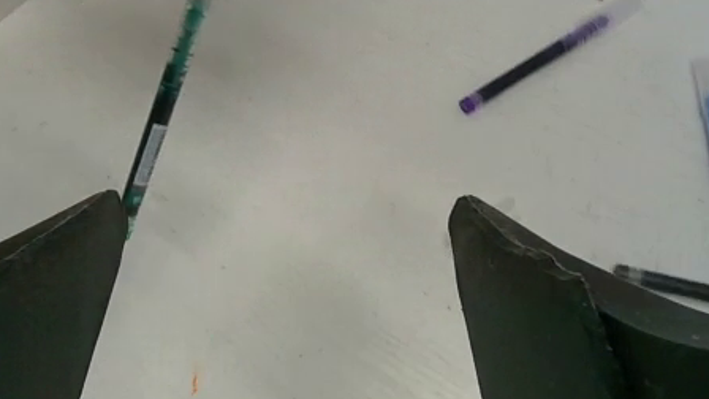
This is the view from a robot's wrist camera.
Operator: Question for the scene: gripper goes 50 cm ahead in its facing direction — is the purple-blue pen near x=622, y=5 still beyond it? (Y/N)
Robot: N
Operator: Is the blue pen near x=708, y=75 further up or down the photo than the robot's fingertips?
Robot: The blue pen near x=708, y=75 is further up in the photo.
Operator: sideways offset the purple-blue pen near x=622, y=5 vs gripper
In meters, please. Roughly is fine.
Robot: Around 0.21 m to the right.
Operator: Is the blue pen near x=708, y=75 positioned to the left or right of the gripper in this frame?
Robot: Right, that's it.
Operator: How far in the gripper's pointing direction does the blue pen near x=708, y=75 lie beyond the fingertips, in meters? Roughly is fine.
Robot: About 0.18 m along the axis.
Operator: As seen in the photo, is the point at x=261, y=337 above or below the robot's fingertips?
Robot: The point at x=261, y=337 appears below the robot's fingertips in the photo.
